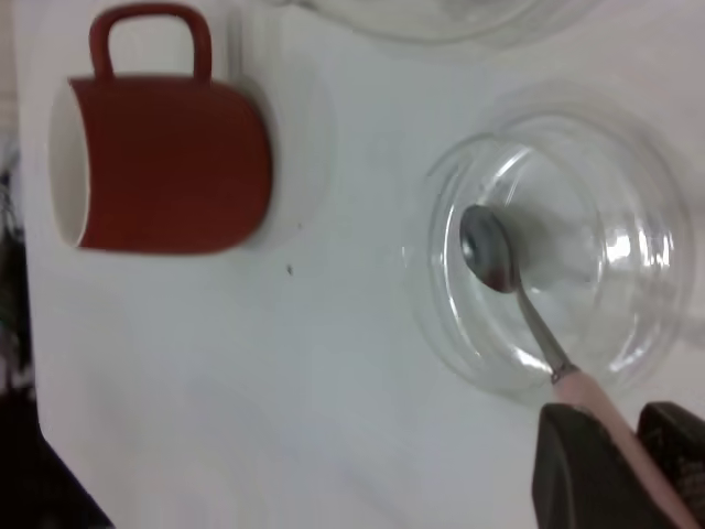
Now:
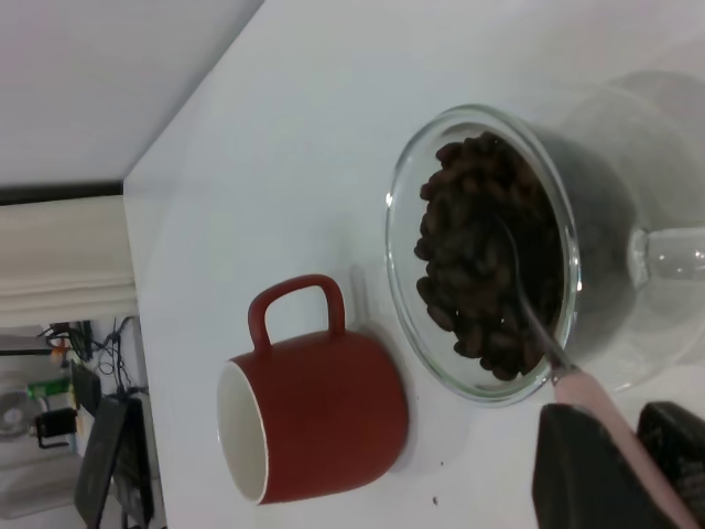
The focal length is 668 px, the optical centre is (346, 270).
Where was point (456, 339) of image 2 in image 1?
out of view
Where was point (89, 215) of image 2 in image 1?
out of view
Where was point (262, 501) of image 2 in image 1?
[81, 245]
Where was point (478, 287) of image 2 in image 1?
out of view
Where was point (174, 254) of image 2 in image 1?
[53, 46]
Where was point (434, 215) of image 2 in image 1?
out of view
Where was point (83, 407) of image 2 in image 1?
out of view
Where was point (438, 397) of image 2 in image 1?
[303, 152]
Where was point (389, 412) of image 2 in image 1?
[247, 169]
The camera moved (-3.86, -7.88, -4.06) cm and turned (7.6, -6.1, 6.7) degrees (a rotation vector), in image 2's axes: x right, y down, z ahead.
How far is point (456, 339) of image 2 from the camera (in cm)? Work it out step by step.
In image 1: out of view, so can't triangulate
Depth by eye: about 22.7 cm
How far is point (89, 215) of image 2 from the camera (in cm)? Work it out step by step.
In image 1: out of view, so can't triangulate
Depth by eye: about 93.2 cm
